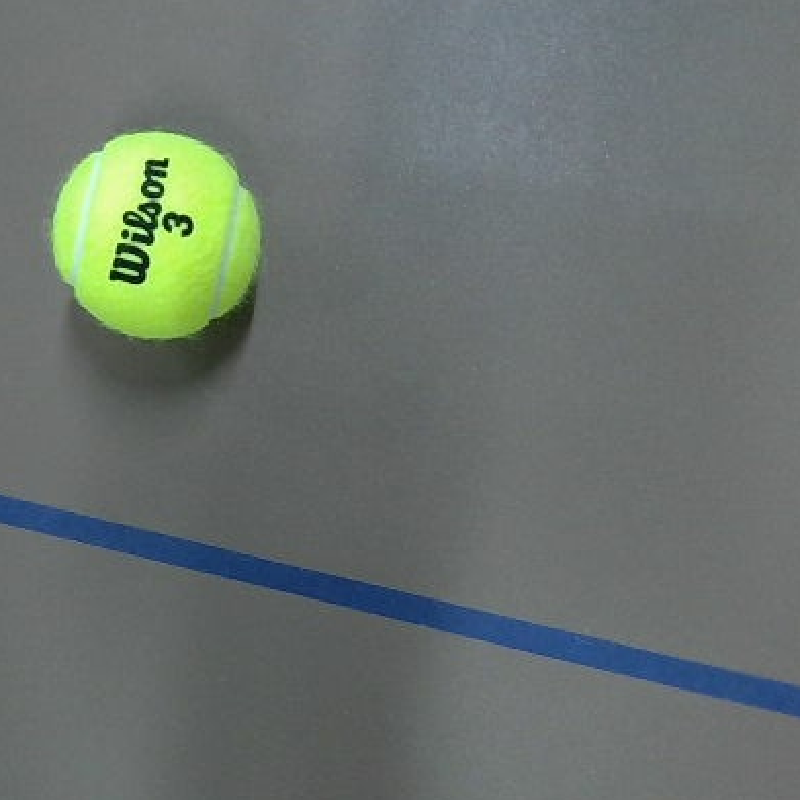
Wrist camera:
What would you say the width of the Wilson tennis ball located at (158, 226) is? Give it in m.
The Wilson tennis ball located at (158, 226): about 0.063 m.
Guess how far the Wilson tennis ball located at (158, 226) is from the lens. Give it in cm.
Depth: 29.2 cm.
